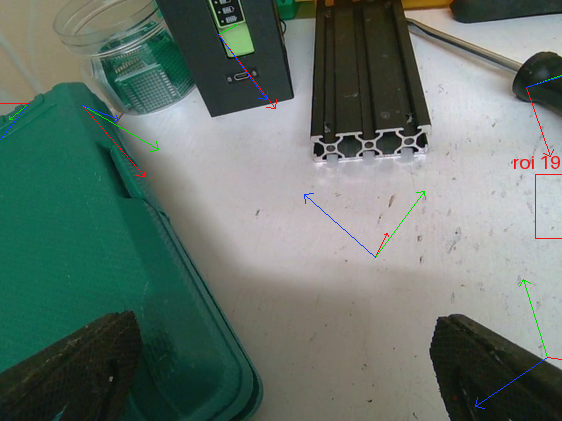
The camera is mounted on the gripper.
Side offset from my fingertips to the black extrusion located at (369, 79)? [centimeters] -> 4.4 cm right
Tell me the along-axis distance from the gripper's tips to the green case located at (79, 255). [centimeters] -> Approximately 3.9 cm
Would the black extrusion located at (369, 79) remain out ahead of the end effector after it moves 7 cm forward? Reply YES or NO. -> YES
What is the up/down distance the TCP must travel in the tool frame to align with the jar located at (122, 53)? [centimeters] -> 7.1 cm up
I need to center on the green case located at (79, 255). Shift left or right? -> Left
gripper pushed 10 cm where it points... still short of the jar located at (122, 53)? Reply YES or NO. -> YES
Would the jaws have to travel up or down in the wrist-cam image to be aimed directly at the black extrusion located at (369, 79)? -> Up
